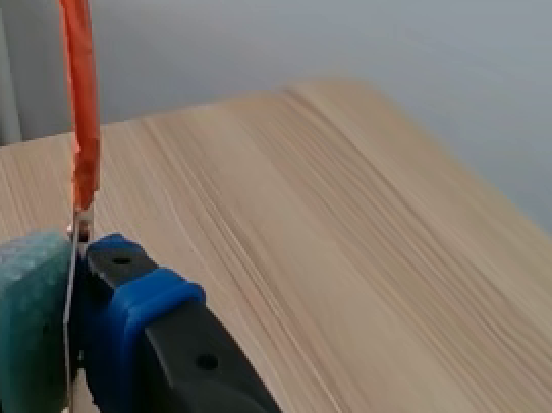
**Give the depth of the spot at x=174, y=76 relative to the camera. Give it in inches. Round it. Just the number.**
46

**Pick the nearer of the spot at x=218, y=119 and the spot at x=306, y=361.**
spot at x=306, y=361

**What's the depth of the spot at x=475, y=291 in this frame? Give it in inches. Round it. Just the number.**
23

